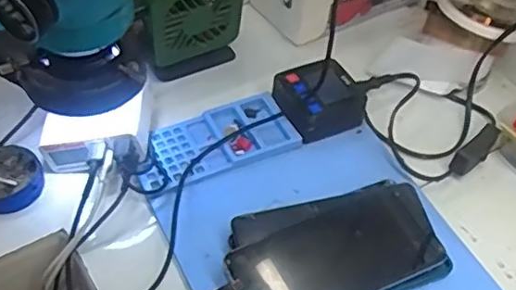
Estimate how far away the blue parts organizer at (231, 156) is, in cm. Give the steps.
Edge pixels: (136, 177), (291, 125)
True span ≈ 14.9 cm
Span in the image = √((291 − 136)² + (177 − 125)²) = 163 px
Focal length ≈ 570 px
Depth = focal length × true span ÷ span in the image = 570 × 14.9 ÷ 163 = 52.1 cm
